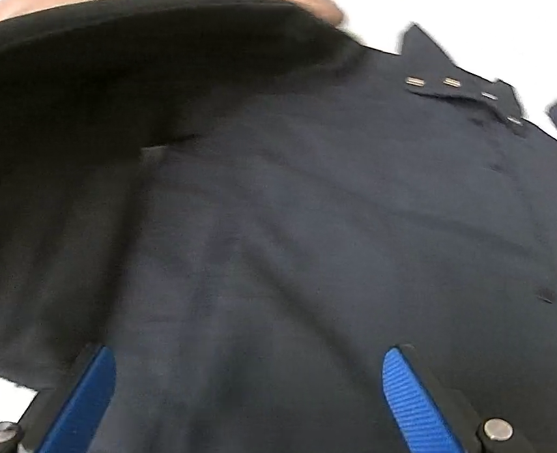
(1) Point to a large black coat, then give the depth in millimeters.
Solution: [328, 239], 228 millimetres
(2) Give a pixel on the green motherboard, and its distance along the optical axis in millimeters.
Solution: Not visible.
